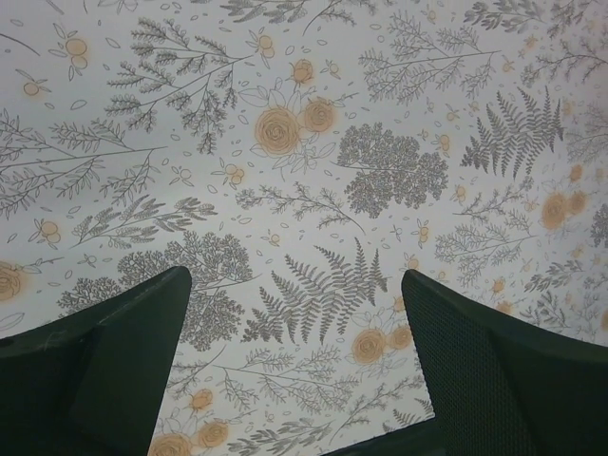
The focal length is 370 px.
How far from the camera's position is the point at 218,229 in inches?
12.43

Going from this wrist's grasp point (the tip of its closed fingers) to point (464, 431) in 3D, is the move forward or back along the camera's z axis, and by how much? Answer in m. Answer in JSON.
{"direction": "back", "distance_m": 0.055}

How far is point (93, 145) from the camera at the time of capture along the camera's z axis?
0.895 feet

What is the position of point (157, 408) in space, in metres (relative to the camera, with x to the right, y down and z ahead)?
(-0.045, 0.057, 0.120)

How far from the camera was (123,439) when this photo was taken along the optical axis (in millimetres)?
96

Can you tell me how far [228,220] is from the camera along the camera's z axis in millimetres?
317

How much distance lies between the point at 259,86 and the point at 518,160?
0.31 m

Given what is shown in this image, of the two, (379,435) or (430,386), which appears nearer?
(430,386)

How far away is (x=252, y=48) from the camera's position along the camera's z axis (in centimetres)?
30.0

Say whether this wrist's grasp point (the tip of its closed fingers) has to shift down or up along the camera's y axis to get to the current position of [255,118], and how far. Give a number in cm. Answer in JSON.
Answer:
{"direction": "up", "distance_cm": 11.2}

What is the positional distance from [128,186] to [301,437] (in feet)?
0.98

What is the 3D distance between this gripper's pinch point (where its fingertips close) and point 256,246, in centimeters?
18.4

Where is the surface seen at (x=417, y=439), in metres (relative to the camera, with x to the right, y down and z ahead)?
(0.145, 0.248, 0.441)

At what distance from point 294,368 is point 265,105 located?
0.806ft

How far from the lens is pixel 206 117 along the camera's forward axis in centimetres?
29.7

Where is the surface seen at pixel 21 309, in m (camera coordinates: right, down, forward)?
(-0.205, 0.058, 0.274)

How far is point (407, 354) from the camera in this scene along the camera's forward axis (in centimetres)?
41.2

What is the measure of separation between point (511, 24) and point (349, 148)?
22.8 cm

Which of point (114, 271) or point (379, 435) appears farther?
point (379, 435)

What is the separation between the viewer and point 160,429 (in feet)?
1.08

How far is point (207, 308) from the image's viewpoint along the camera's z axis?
32.4 cm

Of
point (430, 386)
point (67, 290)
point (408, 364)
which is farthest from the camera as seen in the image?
point (408, 364)

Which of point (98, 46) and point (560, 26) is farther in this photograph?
point (560, 26)

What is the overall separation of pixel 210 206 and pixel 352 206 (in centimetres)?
13.3

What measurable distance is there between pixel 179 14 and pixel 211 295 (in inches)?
8.82

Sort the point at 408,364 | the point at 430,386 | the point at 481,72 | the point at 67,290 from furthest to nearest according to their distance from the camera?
the point at 408,364 > the point at 481,72 > the point at 67,290 > the point at 430,386

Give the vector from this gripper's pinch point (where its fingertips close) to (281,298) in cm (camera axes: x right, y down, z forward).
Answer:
(-1.2, 4.4, 19.7)
